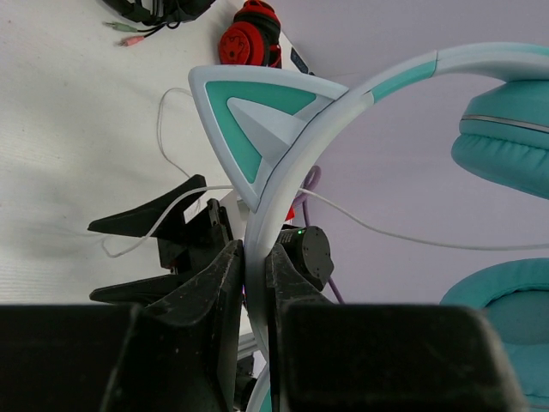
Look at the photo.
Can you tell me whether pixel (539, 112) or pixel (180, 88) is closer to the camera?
pixel (539, 112)

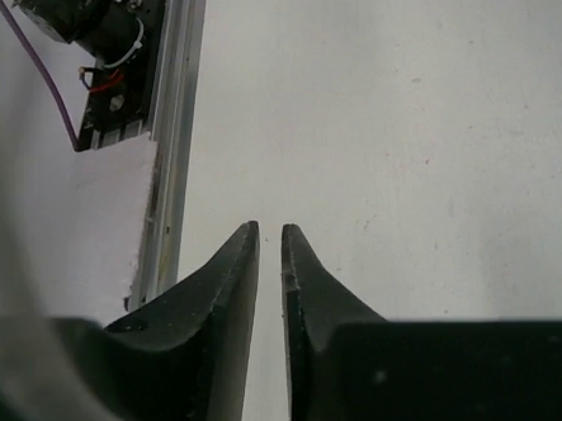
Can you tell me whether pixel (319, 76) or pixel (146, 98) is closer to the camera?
pixel (319, 76)

